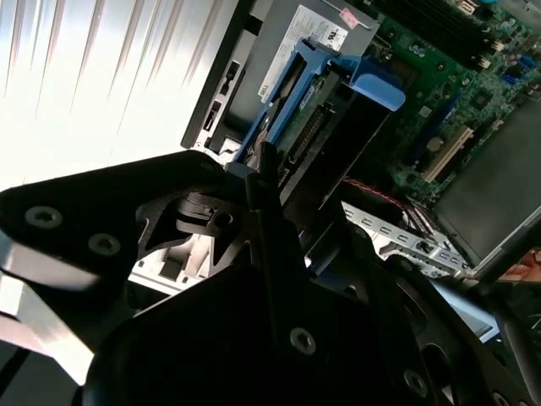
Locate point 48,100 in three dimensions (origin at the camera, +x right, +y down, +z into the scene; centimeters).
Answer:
(-28.9, -13.3, 43.3)

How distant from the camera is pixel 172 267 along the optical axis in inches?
21.75

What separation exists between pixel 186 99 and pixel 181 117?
0.086ft

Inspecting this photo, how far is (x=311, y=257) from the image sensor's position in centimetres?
13.1

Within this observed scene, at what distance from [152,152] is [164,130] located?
0.039 metres

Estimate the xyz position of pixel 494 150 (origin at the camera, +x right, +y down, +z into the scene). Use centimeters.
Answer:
(29.2, -6.6, 43.1)

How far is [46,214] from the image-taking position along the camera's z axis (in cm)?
6.9

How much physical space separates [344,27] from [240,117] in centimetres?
10.7

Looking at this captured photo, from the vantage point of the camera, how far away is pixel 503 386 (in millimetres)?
86

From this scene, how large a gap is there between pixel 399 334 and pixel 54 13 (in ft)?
1.583

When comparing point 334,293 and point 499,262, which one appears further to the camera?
point 499,262

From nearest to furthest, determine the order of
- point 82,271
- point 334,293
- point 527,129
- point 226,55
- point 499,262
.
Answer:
point 82,271
point 334,293
point 226,55
point 499,262
point 527,129

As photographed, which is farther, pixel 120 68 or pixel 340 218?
pixel 120 68

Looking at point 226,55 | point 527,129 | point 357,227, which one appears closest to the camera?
point 357,227

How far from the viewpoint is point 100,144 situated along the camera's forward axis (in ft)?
1.522

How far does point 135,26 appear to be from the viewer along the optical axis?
390 millimetres

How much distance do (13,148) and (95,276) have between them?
1.726 feet

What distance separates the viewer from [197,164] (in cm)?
10.7

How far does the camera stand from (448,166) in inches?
17.94

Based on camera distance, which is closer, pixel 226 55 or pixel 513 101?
pixel 226 55

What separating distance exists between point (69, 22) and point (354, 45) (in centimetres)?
33.9

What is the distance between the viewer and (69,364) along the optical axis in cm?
6.7

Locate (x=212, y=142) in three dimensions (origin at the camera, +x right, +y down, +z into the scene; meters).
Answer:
(-0.048, -0.050, 0.285)
